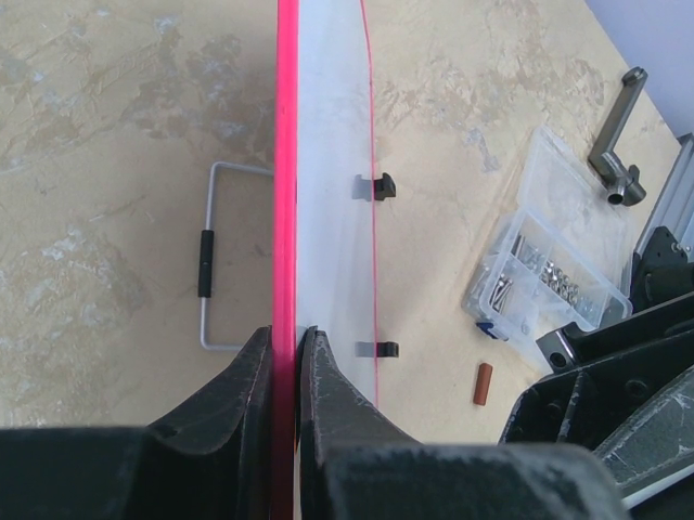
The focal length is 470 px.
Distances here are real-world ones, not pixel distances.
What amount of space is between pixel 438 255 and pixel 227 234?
222 millimetres

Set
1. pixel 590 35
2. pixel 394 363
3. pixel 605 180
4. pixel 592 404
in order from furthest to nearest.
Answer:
pixel 590 35 → pixel 605 180 → pixel 394 363 → pixel 592 404

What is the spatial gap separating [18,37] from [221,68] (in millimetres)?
152

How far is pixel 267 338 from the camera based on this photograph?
0.132 meters

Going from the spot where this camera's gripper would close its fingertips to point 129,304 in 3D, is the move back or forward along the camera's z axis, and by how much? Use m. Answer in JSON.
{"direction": "forward", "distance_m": 0.188}

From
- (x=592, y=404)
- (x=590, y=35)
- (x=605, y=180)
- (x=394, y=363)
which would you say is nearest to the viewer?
(x=592, y=404)

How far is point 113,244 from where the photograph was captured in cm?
33.6

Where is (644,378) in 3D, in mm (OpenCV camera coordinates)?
(91, 37, 148)

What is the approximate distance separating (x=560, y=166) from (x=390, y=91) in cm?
25.8

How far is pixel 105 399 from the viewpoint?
12.53 inches

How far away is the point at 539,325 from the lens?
523 millimetres

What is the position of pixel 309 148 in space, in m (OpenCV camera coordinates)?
(-0.012, -0.035, 0.148)

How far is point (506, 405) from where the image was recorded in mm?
503

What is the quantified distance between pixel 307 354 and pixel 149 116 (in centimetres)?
31.7

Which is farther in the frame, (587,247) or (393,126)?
(587,247)

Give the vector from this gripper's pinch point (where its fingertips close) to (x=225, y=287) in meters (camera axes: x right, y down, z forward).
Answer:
(-0.081, -0.003, 0.225)

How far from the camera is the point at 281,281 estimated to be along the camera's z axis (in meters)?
0.124

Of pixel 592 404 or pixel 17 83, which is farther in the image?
pixel 17 83

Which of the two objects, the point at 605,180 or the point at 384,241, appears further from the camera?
the point at 605,180

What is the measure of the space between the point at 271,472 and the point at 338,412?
0.118 ft

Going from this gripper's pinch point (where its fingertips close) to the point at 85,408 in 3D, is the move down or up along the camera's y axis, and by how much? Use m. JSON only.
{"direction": "down", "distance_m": 0.079}

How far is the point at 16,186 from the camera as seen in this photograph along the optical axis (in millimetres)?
310

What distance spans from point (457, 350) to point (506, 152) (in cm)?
24.6

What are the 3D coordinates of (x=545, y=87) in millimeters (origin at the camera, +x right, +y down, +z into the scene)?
(257, -224, 619)

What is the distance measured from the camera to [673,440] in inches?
4.71

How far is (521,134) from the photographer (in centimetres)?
58.1

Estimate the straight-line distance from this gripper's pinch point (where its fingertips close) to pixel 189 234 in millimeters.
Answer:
248
